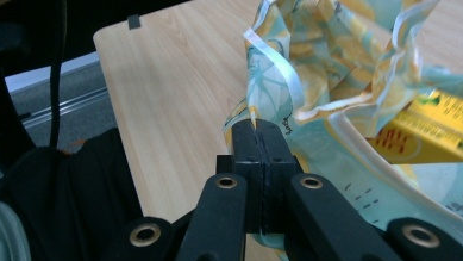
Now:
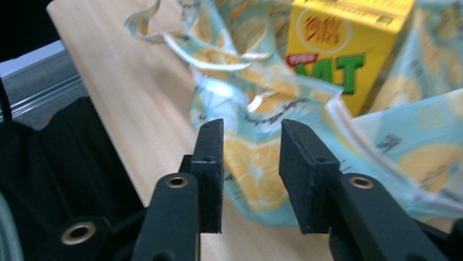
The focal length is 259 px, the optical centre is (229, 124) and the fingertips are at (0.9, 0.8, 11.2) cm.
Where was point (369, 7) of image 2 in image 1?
[446, 125]
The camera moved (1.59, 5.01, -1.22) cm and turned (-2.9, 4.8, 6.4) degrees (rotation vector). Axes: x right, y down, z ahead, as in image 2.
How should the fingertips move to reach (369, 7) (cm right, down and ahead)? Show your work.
Same point in image 1: (446, 125)
Lens distortion: small
Without the rotation = (446, 125) rotated by (2.9, -4.8, -6.4) degrees = (410, 91)
Parallax in y = 91 - 7 = 84 px
Pixels from centre = 91 - 124 = -33 px
Depth = (focal length * move down - pixels from centre * move ahead) / parallax = (259 * 5.01 - (-33) * (-1.22)) / 84 = (1297.59 - 40.26) / 84 = 1257.33 / 84 = 15.0 cm
Right of the camera = (x - centre x) * depth / focal length = (369 - 229) * 15.0 / 259 = 8.1 cm
Down from the camera = (y - centre y) * depth / focal length = (7 - 124) * 15.0 / 259 = -6.8 cm
Offset = (right, down, depth) - fingertips = (8.1, -6.8, 15.0) - (0.9, 0.8, 11.2) = (7.2, -7.6, 3.8) cm
Between the fingers? no
